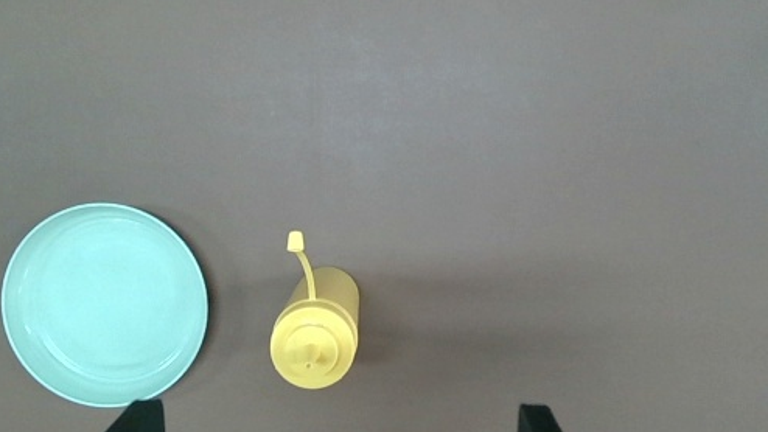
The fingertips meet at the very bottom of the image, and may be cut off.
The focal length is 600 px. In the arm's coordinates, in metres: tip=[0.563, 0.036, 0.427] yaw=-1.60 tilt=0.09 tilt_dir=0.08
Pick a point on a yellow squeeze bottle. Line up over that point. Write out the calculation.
Yellow squeeze bottle: at (314, 333)
Going straight down, the gripper lands at: (376, 248)
Offset right in the picture ~ -0.041 m
Offset up in the picture ~ -0.041 m
Picture right, in the arm's axes = (cos(yaw), sin(yaw)) = (cos(-1.60), sin(-1.60)) = (-0.029, -1.000)
Picture up, in the arm's axes = (-sin(yaw), cos(yaw)) = (1.000, -0.029)
Move = offset right * picture right + offset up * picture up = -0.041 * (-0.029, -1.000) + (-0.041) * (1.000, -0.029) = (-0.040, 0.042) m
Goal = tip + move = (0.563, 0.036) + (-0.040, 0.042) = (0.523, 0.078) m
Distance to move = sqrt((-0.040)**2 + 0.042**2) = 0.058 m
Lined up before the move (within 0.02 m)? 0.058 >= 0.02, so no
